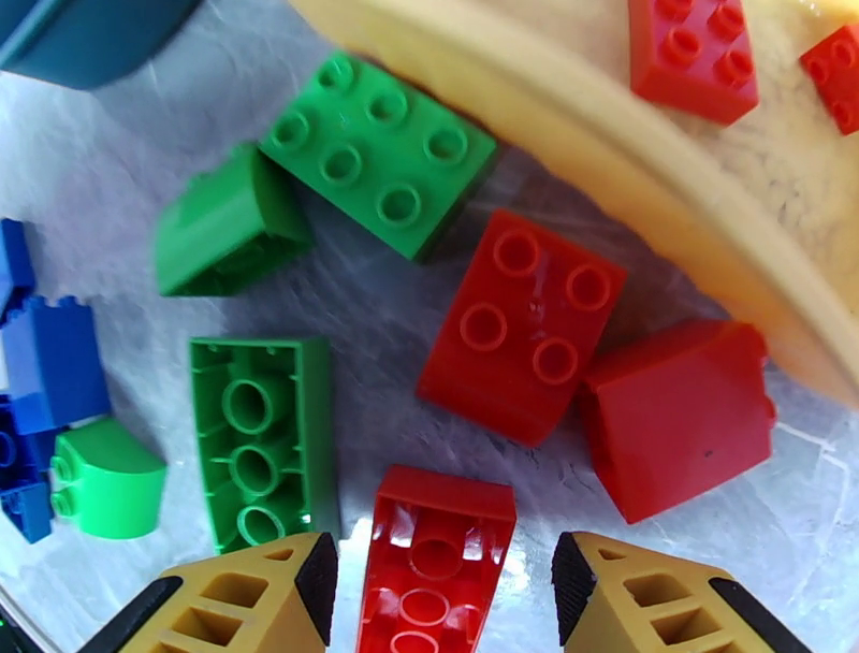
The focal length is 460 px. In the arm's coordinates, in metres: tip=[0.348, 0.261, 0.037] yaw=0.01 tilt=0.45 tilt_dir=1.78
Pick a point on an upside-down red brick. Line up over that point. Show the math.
Upside-down red brick: at (434, 557)
Going straight down, the gripper lands at: (452, 550)
Gap right in the image ≈ -0.004 m
Gap up in the image ≈ -0.003 m
Image right, in the arm's axes = (cos(yaw), sin(yaw)) = (cos(0.01), sin(0.01)) = (1.000, 0.010)
Image up, in the arm's axes = (-sin(yaw), cos(yaw)) = (-0.010, 1.000)
Move = gap right · image right + gap up · image up = -0.004 · (1.000, 0.010) + (-0.003) · (-0.010, 1.000) = (-0.004, -0.003) m
New position = tip + move = (0.348, 0.261) + (-0.004, -0.003) = (0.344, 0.258) m
Length of the move = √((-0.004)² + (-0.003)²) = 0.005 m
Lined up to begin with (within 0.02 m)? 0.005 < 0.02, so yes
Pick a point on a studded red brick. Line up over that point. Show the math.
Studded red brick: at (522, 322)
Going straight down, the gripper lands at: (452, 550)
Gap right in the image ≈ 0.014 m
Gap up in the image ≈ 0.050 m
Image right, in the arm's axes = (cos(yaw), sin(yaw)) = (cos(0.01), sin(0.01)) = (1.000, 0.010)
Image up, in the arm's axes = (-sin(yaw), cos(yaw)) = (-0.010, 1.000)
Move = gap right · image right + gap up · image up = 0.014 · (1.000, 0.010) + 0.050 · (-0.010, 1.000) = (0.013, 0.050) m
New position = tip + move = (0.348, 0.261) + (0.013, 0.050) = (0.361, 0.311) m
Length of the move = √(0.013² + 0.050²) = 0.052 m
Lined up to begin with (within 0.02 m)? 0.052 ≥ 0.02, so no
